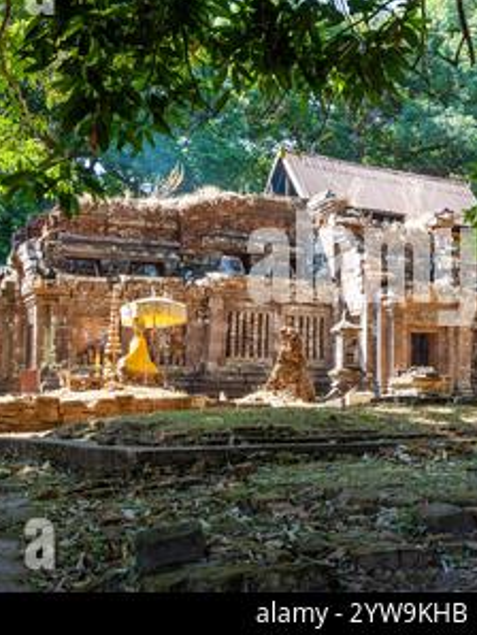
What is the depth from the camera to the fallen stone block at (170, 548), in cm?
366.4
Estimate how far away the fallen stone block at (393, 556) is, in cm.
384.0
